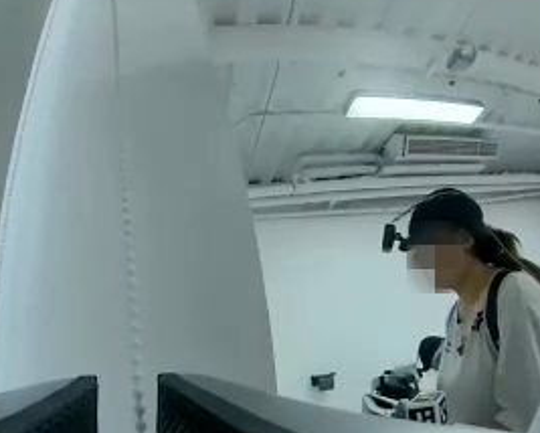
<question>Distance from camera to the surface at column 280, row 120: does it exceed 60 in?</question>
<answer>Yes</answer>
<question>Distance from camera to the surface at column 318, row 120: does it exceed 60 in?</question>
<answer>Yes</answer>
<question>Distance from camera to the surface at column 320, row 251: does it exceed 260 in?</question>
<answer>No</answer>
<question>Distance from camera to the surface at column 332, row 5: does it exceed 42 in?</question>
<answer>Yes</answer>
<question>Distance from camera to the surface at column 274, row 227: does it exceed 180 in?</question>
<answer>No</answer>
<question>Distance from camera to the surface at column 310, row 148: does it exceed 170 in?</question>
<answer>No</answer>
